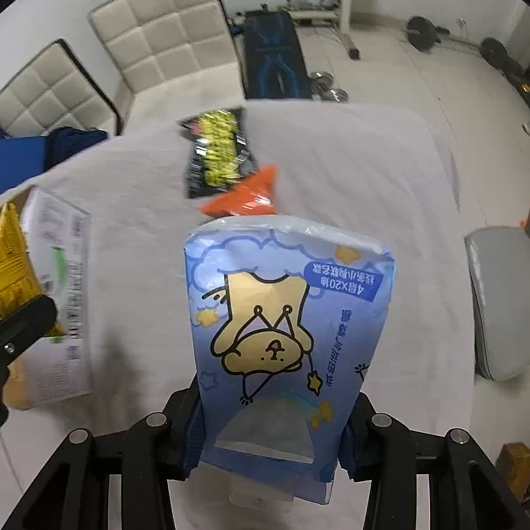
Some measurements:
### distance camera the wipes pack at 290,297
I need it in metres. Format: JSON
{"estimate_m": 0.08}

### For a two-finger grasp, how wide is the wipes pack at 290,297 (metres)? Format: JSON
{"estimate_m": 0.06}

